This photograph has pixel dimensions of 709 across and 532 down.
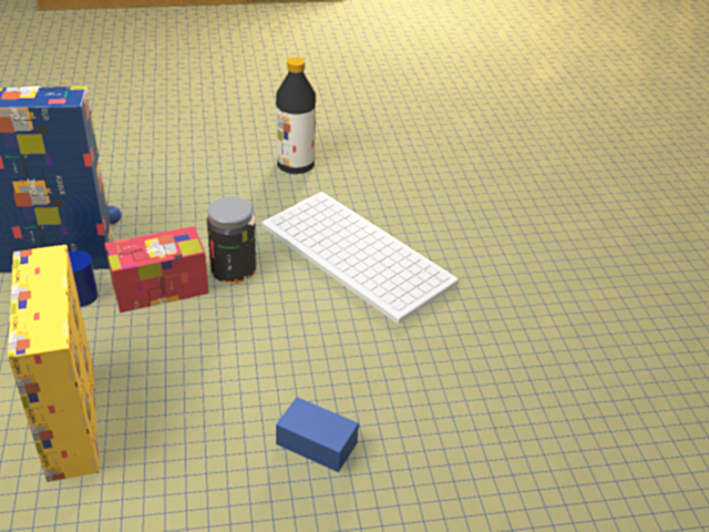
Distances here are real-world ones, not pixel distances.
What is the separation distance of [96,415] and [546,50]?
52.52 inches

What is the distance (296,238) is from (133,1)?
102.8 cm

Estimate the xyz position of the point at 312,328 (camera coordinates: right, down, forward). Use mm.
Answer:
(-58, 88, 1165)

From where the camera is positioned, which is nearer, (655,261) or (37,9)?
(655,261)

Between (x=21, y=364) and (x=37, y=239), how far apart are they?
40.9 centimetres

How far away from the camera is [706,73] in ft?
6.036

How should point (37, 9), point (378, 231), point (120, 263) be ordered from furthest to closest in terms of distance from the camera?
point (37, 9)
point (378, 231)
point (120, 263)

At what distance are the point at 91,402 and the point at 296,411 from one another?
0.246 meters

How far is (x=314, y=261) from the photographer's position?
1.267 m

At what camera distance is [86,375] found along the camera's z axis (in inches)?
38.67

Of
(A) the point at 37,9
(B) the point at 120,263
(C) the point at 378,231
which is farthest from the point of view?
(A) the point at 37,9

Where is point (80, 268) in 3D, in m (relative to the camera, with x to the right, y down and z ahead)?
(-0.378, 0.004, 1.138)

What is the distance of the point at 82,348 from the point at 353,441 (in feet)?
1.115

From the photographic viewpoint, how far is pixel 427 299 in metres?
1.204

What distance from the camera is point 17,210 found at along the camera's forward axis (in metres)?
1.156

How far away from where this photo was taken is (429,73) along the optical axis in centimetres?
178.5

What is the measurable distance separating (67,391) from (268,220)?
53.5 cm

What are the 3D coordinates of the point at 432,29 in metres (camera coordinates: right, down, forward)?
(0.183, -0.555, 1.962)

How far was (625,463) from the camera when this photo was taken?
1012 mm

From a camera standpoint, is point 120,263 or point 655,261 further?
point 655,261

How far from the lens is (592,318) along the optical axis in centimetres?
120.9

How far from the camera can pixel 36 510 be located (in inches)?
36.18
